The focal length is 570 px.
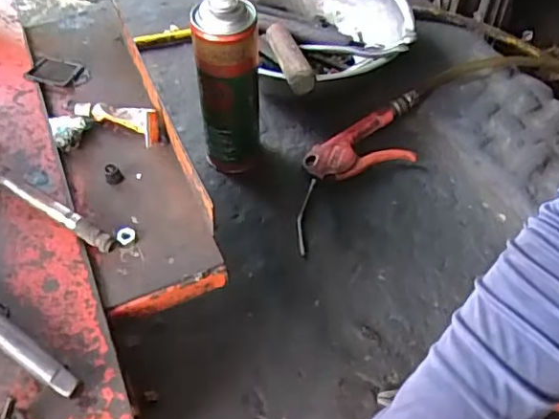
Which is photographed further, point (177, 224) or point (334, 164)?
point (334, 164)

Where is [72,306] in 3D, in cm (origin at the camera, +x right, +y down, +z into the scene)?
(-13.9, 6.5, 38.8)

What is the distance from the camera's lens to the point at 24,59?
1.788ft

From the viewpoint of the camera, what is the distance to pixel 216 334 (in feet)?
1.816

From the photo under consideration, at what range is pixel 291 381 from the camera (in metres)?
0.531

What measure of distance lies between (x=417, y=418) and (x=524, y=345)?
7.6 centimetres

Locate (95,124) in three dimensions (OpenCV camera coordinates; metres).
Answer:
(-0.160, -0.074, 0.494)

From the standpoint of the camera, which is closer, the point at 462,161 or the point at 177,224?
the point at 177,224

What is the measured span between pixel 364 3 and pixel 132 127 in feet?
1.498

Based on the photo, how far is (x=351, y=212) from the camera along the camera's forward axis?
0.643m

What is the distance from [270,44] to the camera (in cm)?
70.4

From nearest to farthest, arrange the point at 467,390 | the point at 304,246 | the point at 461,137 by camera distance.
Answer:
the point at 467,390 → the point at 304,246 → the point at 461,137

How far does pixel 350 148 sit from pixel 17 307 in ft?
1.330

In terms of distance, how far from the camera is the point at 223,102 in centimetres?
59.4

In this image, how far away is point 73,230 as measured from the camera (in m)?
0.416

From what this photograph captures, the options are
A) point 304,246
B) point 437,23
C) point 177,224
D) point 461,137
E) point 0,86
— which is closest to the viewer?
point 177,224

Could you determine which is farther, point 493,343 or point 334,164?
point 334,164

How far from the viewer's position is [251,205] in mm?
641

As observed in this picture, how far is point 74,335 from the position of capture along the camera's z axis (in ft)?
1.234

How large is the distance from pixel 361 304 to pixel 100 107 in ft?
1.020

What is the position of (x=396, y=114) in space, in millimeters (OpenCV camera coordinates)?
(147, -120, 715)

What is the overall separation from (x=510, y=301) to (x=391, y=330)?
0.214 meters

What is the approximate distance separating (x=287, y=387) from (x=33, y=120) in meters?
0.327
